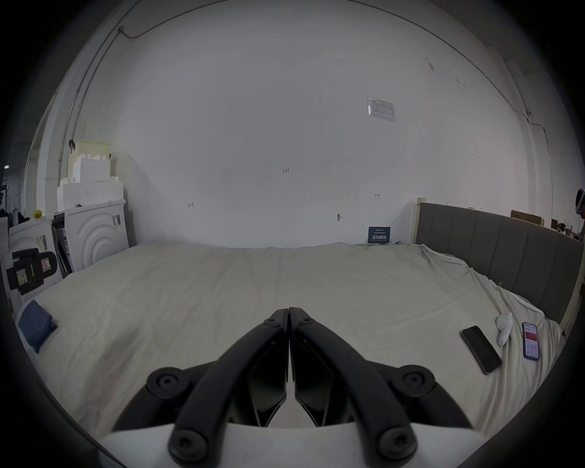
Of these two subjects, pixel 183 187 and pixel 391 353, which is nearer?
pixel 391 353

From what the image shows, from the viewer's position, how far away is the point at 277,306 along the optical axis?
0.459m

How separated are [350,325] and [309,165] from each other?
90.5cm

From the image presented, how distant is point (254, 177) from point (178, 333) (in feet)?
3.000

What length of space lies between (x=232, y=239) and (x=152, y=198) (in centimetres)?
72.8

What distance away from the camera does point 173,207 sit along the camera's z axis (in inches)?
40.47

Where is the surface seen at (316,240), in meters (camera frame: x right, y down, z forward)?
(0.155, 0.041, 1.110)

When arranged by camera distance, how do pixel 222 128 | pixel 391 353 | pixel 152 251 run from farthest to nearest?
1. pixel 222 128
2. pixel 152 251
3. pixel 391 353

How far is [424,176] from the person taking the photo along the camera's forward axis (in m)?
1.033

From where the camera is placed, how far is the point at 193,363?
244 mm

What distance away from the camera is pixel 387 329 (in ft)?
1.129

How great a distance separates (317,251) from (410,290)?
0.538m

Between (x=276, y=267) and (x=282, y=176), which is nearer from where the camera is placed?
(x=276, y=267)

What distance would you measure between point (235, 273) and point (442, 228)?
111.0 centimetres

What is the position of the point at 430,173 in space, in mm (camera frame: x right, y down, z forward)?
(1088, -480, 1027)

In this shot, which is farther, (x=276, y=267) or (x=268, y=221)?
(x=268, y=221)

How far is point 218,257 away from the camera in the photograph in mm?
820

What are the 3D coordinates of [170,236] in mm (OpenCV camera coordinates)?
(-895, 13, 1069)

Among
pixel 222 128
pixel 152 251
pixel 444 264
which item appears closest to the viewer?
pixel 444 264

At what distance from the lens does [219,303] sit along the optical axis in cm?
45.2

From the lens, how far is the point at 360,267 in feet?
2.315

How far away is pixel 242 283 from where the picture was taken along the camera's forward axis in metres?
0.581

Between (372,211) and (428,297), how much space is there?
2.461ft
